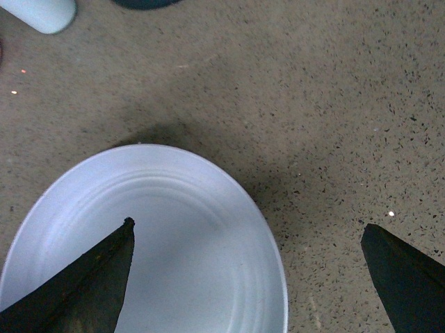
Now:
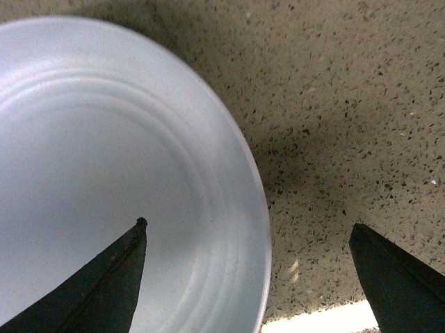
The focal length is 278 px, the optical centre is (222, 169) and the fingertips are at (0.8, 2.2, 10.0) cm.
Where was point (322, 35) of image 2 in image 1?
[295, 128]
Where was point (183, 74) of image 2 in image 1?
[203, 164]
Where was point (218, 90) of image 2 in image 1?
[233, 173]
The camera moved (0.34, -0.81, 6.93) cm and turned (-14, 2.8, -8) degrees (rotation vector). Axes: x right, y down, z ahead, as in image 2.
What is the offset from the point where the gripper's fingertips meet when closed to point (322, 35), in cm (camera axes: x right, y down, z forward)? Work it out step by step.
In image 1: (295, 128)
Lens distortion: small
Corrected for the turn = (295, 128) rotated by (14, -2.8, 8) degrees = (295, 66)
Shift in y = 66 - 35 = 31 px
Pixels from centre = 66 - 169 = -103 px
Depth = (focal length * move down - pixels from centre * move ahead) / shift = (278 * (-0.81) - (-103) * 6.93) / 31 = (-225.18 - (-713.79)) / 31 = 488.61 / 31 = 15.8 cm
Right of the camera ~ 5.7 cm
Down from the camera ~ -7.8 cm
From the fingertips = (right, down, depth) - fingertips = (5.7, -7.8, 15.8) - (0.8, 2.2, 10.0) = (4.9, -10.0, 5.8) cm
Is that point where the fingertips would close? no
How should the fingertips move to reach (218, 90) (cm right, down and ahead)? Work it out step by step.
In image 1: (233, 173)
Lens distortion: small
Corrected for the turn = (233, 173) rotated by (14, -2.8, 8) degrees = (224, 105)
Shift in y = 105 - 90 = 15 px
Pixels from centre = 105 - 169 = -64 px
Depth = (focal length * move down - pixels from centre * move ahead) / shift = (278 * (-0.81) - (-64) * 6.93) / 15 = (-225.18 - (-443.52)) / 15 = 218.34 / 15 = 14.6 cm
Right of the camera = (x - centre x) * depth / focal length = (218 - 222) * 14.6 / 278 = -0.2 cm
Down from the camera = (y - centre y) * depth / focal length = (90 - 169) * 14.6 / 278 = -4.1 cm
From the fingertips = (right, down, depth) - fingertips = (-0.2, -4.1, 14.6) - (0.8, 2.2, 10.0) = (-1.0, -6.3, 4.6) cm
Is that point where the fingertips would close? no
